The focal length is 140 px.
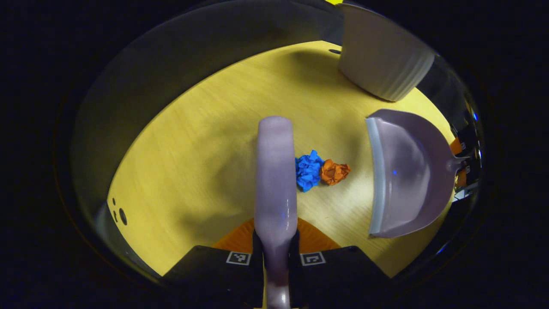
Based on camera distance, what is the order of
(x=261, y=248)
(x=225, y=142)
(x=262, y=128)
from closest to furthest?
(x=261, y=248) → (x=262, y=128) → (x=225, y=142)

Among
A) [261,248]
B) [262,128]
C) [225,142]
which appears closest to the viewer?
[261,248]

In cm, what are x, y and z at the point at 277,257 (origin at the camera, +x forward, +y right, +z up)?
(8.6, 0.2, -9.5)

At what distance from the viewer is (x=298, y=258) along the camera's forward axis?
0.210 ft

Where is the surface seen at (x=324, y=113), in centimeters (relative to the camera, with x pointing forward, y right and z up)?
(19.0, 7.7, 7.7)

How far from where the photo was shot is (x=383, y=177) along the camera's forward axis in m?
0.154

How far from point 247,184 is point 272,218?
72 millimetres

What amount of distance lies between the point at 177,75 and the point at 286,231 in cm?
36.9

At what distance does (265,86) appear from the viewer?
0.698 ft

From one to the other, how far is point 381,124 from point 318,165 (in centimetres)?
16.2

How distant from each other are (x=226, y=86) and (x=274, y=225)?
0.263 metres

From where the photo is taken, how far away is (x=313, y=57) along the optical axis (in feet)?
0.809

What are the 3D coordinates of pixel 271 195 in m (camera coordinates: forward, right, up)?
(0.108, -0.003, -0.035)

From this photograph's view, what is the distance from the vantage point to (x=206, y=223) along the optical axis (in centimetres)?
14.8

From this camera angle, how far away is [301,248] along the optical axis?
77 mm

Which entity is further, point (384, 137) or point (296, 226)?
point (384, 137)

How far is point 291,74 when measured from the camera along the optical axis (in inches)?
8.75

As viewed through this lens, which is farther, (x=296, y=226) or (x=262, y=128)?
(x=262, y=128)

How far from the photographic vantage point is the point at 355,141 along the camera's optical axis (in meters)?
0.173

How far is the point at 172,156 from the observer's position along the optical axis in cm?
17.9

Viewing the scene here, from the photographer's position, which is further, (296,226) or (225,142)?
(225,142)

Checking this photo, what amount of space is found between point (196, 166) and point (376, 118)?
0.305 m

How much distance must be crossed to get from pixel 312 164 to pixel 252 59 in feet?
1.033
